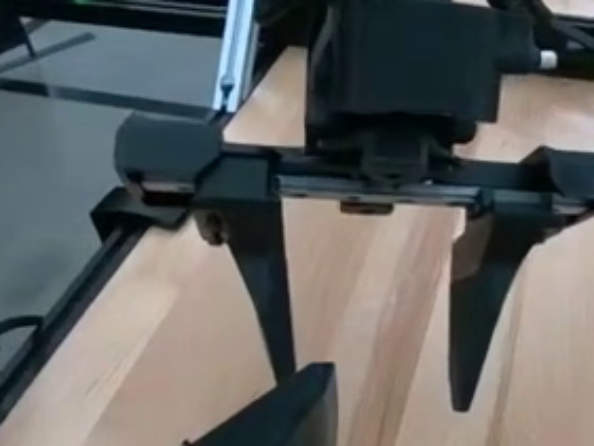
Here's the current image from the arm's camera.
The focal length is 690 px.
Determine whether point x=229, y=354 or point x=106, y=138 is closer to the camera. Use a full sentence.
From the camera's viewpoint, the closer of point x=229, y=354 and point x=106, y=138 is point x=229, y=354.
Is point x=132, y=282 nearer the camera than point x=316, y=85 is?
nope
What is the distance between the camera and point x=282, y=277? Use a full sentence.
Point x=282, y=277 is at a depth of 24.0 centimeters.
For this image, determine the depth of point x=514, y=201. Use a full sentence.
From the lens, point x=514, y=201 is about 24.2 centimeters away.
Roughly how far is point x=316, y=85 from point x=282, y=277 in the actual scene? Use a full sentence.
The distance of point x=316, y=85 from point x=282, y=277 is about 6.7 centimeters.
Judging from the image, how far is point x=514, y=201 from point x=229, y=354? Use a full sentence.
Measured in 3D, the distance from point x=514, y=201 to point x=229, y=354 is 17.7 centimeters.
